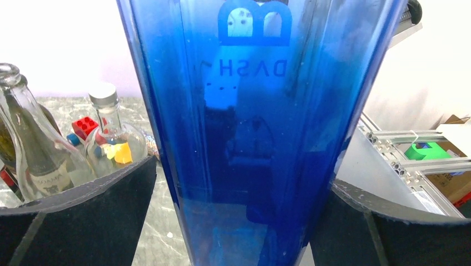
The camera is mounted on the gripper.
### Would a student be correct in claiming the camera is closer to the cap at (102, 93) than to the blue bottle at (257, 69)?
no

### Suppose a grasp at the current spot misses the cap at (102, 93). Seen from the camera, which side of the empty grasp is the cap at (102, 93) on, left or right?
left

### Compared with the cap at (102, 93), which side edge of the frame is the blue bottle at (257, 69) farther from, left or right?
left

